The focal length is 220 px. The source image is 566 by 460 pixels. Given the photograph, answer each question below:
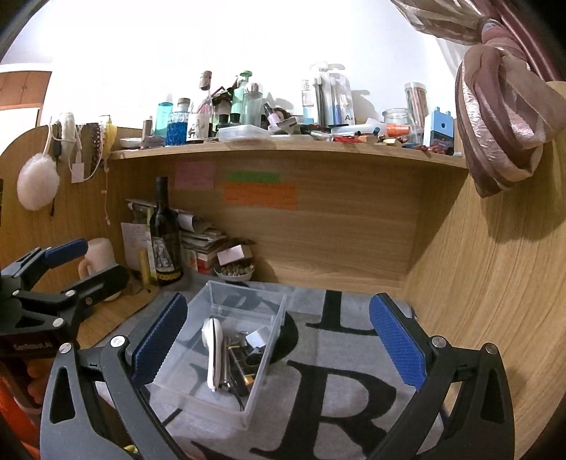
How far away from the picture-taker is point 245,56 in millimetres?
470

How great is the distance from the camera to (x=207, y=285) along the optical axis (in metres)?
0.41

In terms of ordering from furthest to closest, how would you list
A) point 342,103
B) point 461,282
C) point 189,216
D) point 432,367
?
point 189,216
point 342,103
point 461,282
point 432,367

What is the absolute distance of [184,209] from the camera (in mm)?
627

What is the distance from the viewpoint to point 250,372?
279mm

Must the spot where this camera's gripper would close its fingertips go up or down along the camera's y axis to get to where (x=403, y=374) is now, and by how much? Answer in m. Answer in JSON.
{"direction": "down", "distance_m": 0.020}

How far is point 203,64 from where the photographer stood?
1.647 ft

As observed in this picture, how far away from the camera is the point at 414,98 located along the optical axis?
33.5cm

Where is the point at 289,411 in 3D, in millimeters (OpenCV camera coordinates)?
(15, 239, 229)

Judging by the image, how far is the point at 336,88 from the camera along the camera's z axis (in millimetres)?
402

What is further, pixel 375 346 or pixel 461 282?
pixel 375 346

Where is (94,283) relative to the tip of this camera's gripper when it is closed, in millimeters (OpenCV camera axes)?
(-114, -8, -32)

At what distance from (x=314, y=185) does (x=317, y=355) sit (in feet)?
1.24

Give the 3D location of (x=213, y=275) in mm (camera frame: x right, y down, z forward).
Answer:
(-167, 101, 544)

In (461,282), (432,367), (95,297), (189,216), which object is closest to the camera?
(432,367)

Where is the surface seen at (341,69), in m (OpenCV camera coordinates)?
(0.148, -0.391, 0.388)

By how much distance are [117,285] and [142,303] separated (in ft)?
1.36

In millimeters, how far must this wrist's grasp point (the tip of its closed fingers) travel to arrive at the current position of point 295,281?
475

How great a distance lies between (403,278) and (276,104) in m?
0.57

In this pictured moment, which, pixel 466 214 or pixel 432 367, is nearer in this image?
pixel 432 367

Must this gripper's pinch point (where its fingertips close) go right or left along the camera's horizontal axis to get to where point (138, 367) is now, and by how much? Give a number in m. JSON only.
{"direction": "left", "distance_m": 0.051}

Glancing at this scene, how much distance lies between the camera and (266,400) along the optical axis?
0.806 feet

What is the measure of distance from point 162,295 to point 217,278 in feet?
0.48

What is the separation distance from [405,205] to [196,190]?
568 mm

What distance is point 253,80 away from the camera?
489mm

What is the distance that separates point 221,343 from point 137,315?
0.740 feet

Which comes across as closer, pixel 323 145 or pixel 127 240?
pixel 323 145
